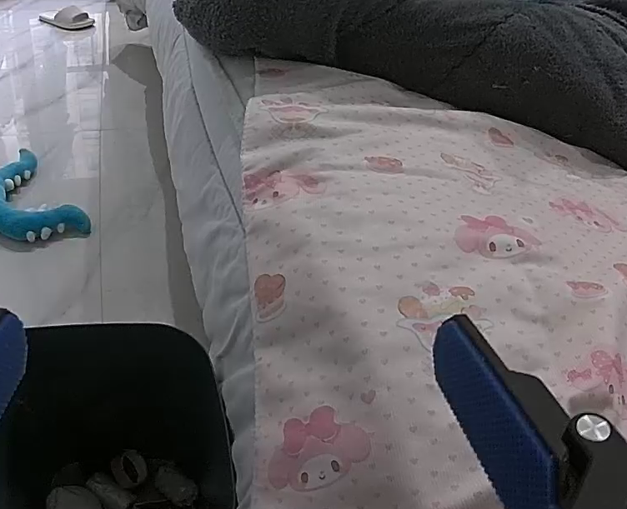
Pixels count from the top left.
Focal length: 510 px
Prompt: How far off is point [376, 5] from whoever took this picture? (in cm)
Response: 48.5 centimeters.

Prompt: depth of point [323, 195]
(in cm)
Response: 36.0 centimeters.

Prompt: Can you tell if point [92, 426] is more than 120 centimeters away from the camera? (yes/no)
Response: No.

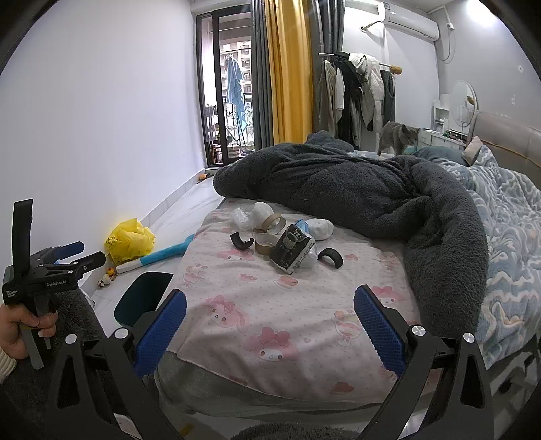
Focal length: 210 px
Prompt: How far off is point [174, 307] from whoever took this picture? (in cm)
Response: 9.7 centimeters.

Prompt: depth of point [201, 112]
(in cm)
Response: 217.6 centimeters.

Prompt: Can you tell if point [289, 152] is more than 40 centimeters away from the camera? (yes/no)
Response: Yes.

